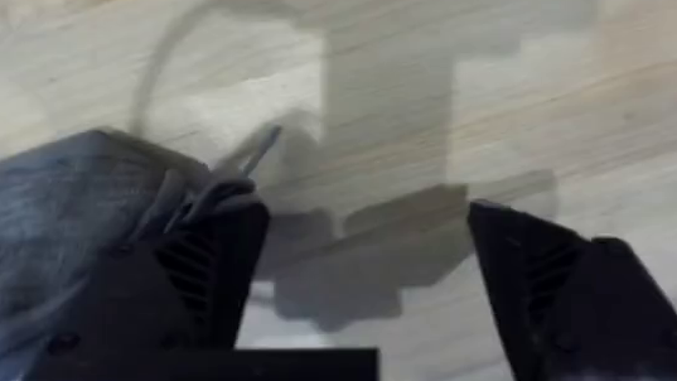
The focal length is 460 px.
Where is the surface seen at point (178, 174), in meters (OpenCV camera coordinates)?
(-0.071, -0.007, 0.210)

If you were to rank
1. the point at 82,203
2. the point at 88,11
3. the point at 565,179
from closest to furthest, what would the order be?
the point at 82,203 < the point at 88,11 < the point at 565,179

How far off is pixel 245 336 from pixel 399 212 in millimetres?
101

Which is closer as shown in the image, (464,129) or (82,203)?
(82,203)

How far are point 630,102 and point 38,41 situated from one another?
0.27 meters

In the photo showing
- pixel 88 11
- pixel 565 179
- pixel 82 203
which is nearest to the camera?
pixel 82 203

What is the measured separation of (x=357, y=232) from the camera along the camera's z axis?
0.23 m

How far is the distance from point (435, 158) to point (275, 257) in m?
0.09

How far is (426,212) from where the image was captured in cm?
22.4

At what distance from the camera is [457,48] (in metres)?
0.20

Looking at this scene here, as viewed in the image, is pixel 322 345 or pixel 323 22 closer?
pixel 323 22

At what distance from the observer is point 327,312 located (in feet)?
0.77

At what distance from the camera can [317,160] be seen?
21.6 cm

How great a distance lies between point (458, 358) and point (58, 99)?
229 mm

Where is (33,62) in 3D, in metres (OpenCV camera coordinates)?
(-0.129, -0.054, 0.202)

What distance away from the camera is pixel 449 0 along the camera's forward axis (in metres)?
0.20

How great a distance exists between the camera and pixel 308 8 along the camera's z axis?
0.649ft

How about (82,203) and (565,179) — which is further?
(565,179)

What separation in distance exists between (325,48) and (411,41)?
3.8 cm

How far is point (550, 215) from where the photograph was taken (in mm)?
226

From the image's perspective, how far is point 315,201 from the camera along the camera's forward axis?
221 millimetres

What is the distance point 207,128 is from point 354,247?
0.292 ft

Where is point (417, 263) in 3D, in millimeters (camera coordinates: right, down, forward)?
(40, 36, 230)
